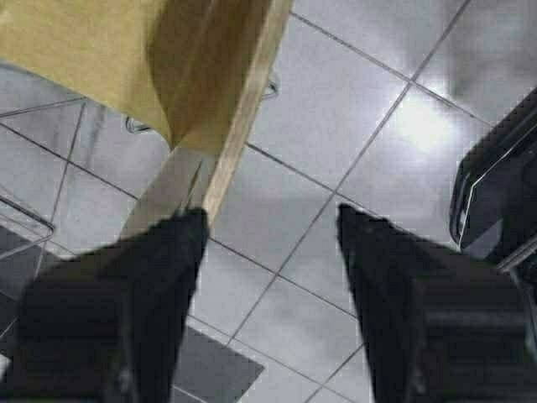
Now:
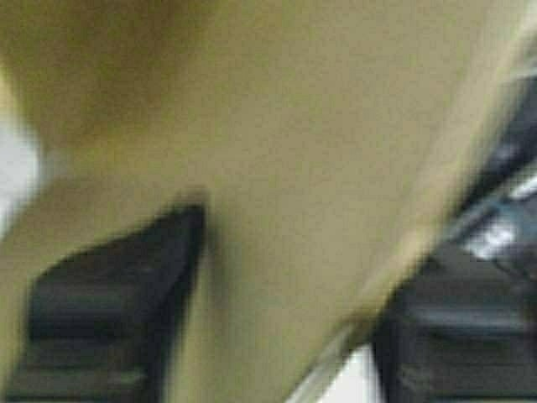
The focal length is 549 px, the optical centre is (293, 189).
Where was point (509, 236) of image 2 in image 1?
out of view
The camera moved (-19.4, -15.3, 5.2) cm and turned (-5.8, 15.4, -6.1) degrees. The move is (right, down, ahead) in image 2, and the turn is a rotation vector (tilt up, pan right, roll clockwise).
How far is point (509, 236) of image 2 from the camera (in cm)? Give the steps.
Same point in image 1: out of view, so can't triangulate
Estimated depth ≈ 104.0 cm
